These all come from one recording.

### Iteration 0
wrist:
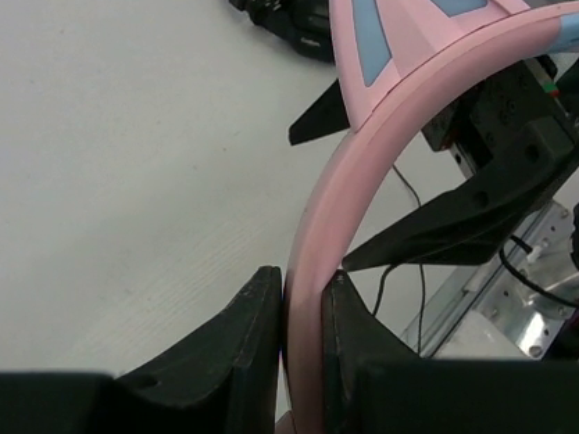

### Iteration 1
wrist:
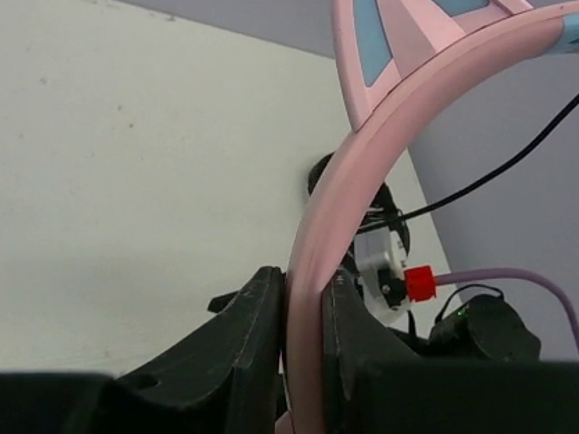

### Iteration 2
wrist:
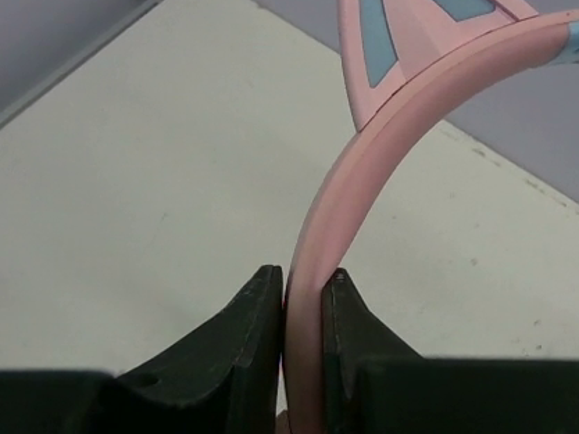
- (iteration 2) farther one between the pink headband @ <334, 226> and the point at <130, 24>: The point at <130, 24>.
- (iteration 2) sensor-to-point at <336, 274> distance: 13.3cm.
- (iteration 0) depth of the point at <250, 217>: 55.5cm.
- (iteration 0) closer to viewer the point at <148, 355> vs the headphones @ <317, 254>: The headphones @ <317, 254>.
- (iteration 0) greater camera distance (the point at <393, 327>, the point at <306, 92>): The point at <306, 92>.
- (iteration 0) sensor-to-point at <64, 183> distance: 52.2cm.
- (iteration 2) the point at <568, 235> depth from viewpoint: 61.2cm.
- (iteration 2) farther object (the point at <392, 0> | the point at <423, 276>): The point at <423, 276>.
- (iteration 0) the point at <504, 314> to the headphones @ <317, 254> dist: 49.9cm.
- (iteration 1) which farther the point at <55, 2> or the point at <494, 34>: The point at <55, 2>.
